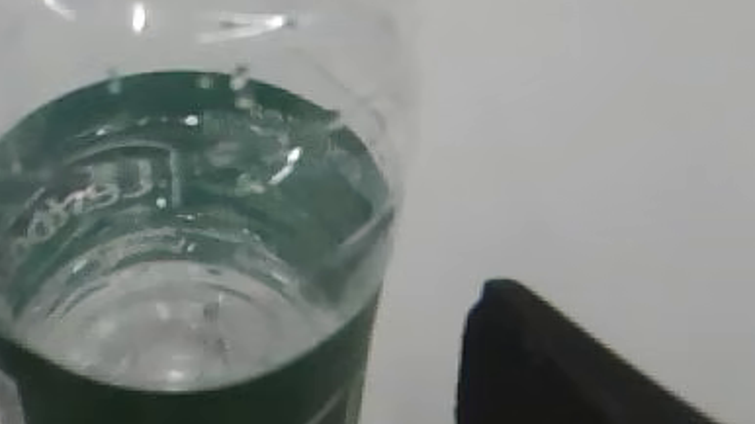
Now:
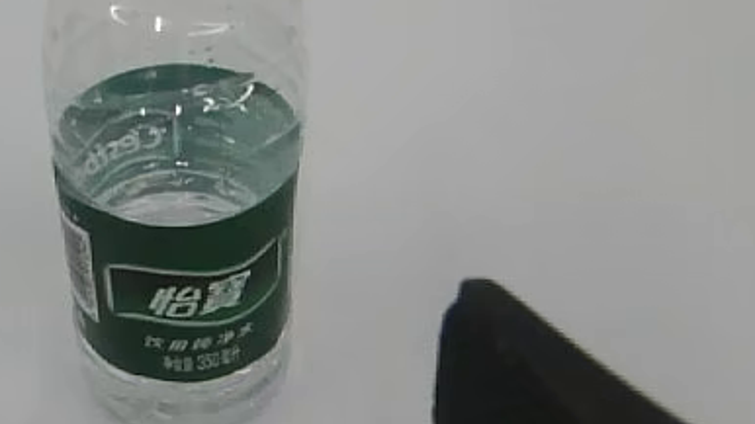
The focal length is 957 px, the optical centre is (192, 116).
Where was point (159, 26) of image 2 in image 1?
[139, 22]
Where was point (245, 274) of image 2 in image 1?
out of view
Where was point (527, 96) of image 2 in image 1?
[645, 93]
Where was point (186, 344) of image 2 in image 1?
out of view
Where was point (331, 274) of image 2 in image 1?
[399, 361]
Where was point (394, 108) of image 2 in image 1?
[468, 109]
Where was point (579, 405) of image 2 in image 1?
on the gripper
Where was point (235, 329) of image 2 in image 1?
out of view
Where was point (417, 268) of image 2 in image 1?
hidden
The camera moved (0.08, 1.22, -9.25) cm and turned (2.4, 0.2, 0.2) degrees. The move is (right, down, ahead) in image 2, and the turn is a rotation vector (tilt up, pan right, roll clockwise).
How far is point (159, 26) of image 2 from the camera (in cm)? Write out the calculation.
Same point in image 1: (139, 22)
Lens distortion: small
Corrected for the turn = (139, 22) rotated by (-2.4, -0.2, -0.2) degrees = (136, 63)
Disparity in y = 63 - 26 = 37 px
Pixels from centre = 63 - 116 = -53 px
Depth = (focal length * move down - pixels from centre * move ahead) / disparity = (957 * 1.22 - (-53) * (-9.25)) / 37 = (1167.54 - 490.25) / 37 = 677.29 / 37 = 18.3 cm
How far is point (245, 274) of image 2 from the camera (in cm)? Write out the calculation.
Same point in image 1: out of view, so can't triangulate
Depth ≈ 21.3 cm
